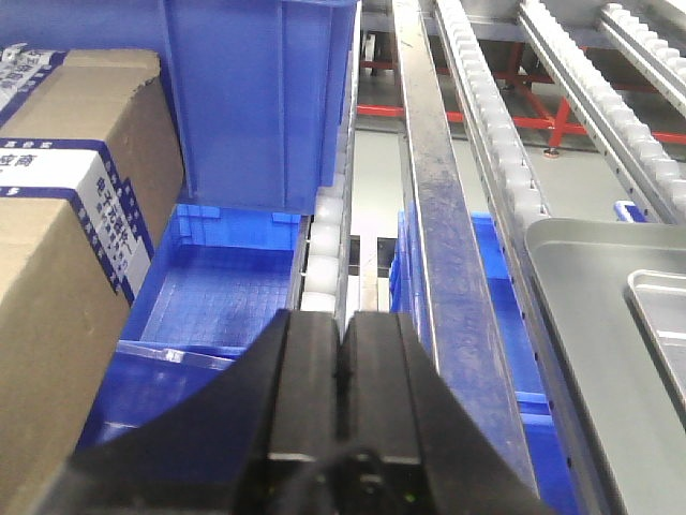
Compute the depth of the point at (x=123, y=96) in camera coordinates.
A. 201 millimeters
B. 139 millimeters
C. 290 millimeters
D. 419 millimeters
C
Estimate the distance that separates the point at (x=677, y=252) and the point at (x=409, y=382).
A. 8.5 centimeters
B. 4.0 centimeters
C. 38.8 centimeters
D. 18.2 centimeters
C
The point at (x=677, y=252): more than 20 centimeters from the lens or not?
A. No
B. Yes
B
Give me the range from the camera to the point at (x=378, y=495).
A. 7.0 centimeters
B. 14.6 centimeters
A
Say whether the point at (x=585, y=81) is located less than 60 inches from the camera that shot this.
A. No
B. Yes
B
